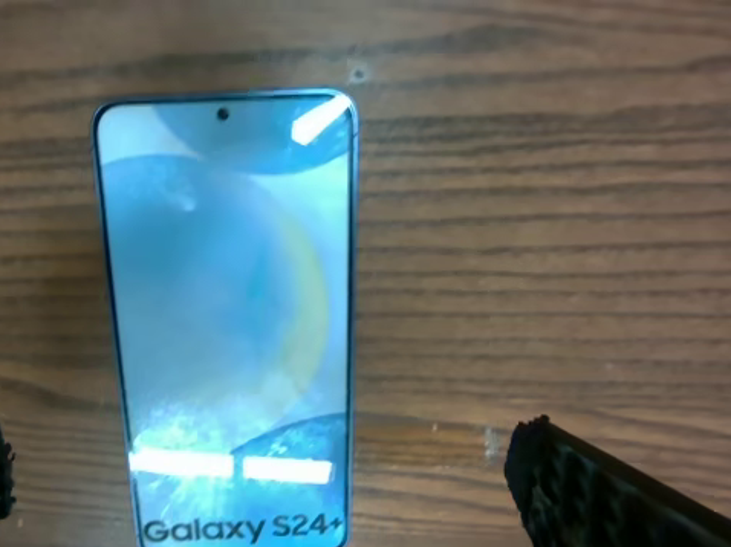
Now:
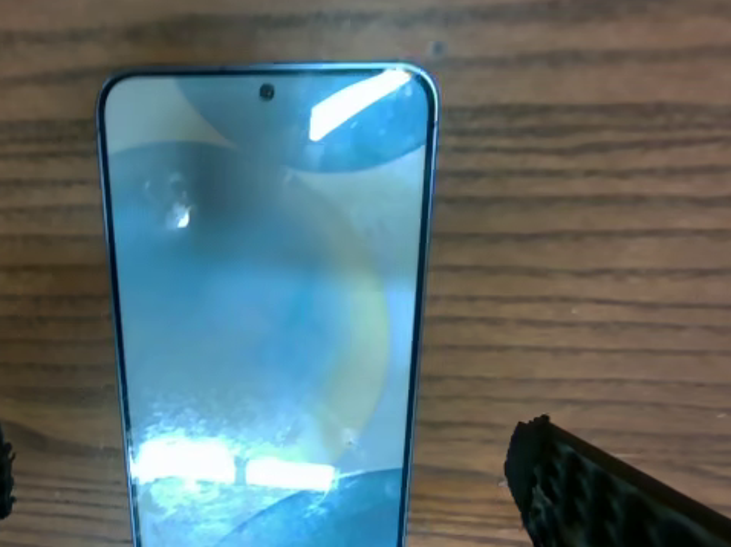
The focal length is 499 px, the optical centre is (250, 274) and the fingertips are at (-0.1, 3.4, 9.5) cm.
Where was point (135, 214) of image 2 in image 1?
[124, 216]
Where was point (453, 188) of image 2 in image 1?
[376, 185]
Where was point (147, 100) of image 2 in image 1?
[131, 122]
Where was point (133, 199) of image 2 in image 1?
[123, 203]
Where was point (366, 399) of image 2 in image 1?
[312, 358]
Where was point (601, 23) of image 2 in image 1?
[486, 53]
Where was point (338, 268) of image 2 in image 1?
[286, 253]
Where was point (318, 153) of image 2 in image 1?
[266, 160]
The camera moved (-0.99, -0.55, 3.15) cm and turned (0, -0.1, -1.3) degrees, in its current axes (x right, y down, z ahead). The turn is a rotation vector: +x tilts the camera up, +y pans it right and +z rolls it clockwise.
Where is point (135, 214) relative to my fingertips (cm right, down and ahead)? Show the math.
Same point in image 1: (124, 216)
Lens distortion: small
Corrected for the turn = (124, 216) rotated by (0, 0.1, 1.3) degrees = (126, 213)
Parallax in x = 126 - 135 = -9 px, too small to triangulate
Depth by eye ~ 11.3 cm
Right of the camera = (x - centre x) * depth / focal length = (135 - 250) * 11.3 / 499 = -2.6 cm
Down from the camera = (y - centre y) * depth / focal length = (214 - 274) * 11.3 / 499 = -1.4 cm
From the fingertips = (right, down, depth) - fingertips = (-2.6, -1.4, 11.3) - (-0.1, 3.4, 9.5) = (-2.5, -4.8, 1.8) cm
Between the fingers? no
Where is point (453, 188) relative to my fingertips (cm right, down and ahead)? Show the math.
Same point in image 1: (376, 185)
Lens distortion: small
Corrected for the turn = (376, 185) rotated by (0, 0.1, 1.3) degrees = (379, 188)
Parallax in x = 379 - 453 = -74 px
Pixels from centre = 379 - 250 = 129 px
Depth = (focal length * move right - pixels from centre * move ahead) / parallax = (499 * (-0.99) - 129 * 3.15) / (-74) = (-494.01 - 406.35) / (-74) = -900.36 / (-74) = 12.2 cm
Right of the camera = (x - centre x) * depth / focal length = (453 - 250) * 12.2 / 499 = 5.0 cm
Down from the camera = (y - centre y) * depth / focal length = (188 - 274) * 12.2 / 499 = -2.1 cm
From the fingertips = (right, down, depth) - fingertips = (5.0, -2.1, 12.2) - (-0.1, 3.4, 9.5) = (5.1, -5.5, 2.7) cm
Between the fingers? no
